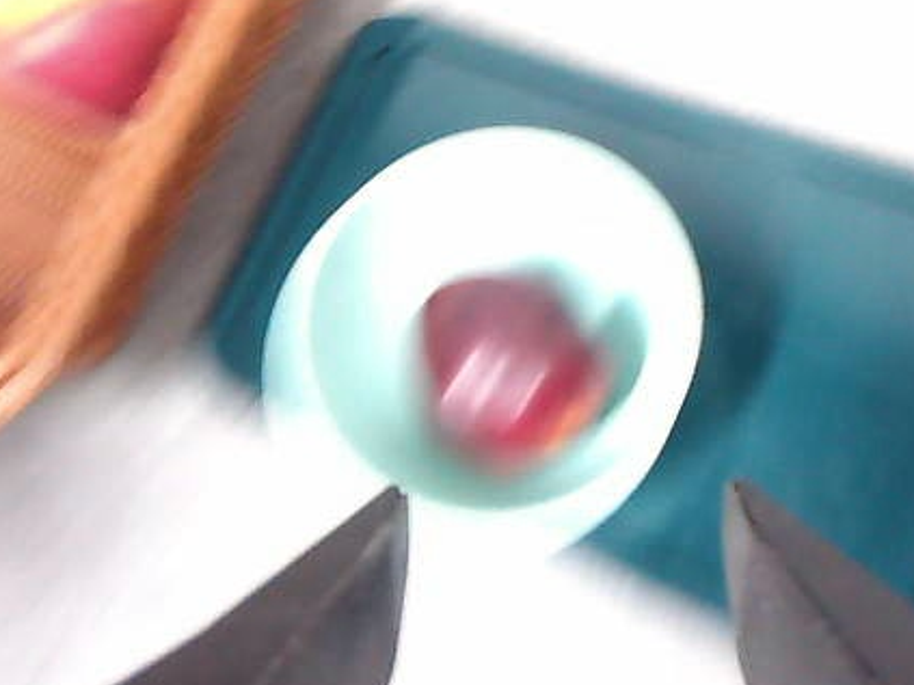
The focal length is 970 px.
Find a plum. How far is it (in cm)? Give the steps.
Position in the image: (517, 381)
Edge pixels: (442, 289), (563, 444)
Span in pixels = sqrt((563 - 442)**2 + (444 - 289)**2) = 197 px
True span ~ 5.9 cm
Depth = focal length * true span / span in pixels = 970 * 5.9 / 197 = 29.1 cm
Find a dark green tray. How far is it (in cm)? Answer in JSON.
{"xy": [893, 305], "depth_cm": 30.9}
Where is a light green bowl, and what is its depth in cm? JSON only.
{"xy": [498, 197], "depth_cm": 31.0}
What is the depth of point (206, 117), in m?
0.348
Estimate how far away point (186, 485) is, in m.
0.345
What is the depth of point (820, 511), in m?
0.297
